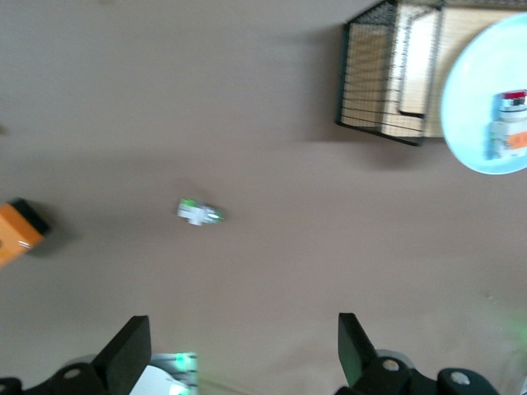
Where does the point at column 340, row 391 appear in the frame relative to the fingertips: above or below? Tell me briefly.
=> The point at column 340, row 391 appears below the fingertips in the frame.
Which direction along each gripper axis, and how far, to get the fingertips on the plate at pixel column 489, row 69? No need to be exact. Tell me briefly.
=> Estimate: 28 centimetres right, 20 centimetres up and 23 centimetres forward.
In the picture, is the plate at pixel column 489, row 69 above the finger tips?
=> Yes.
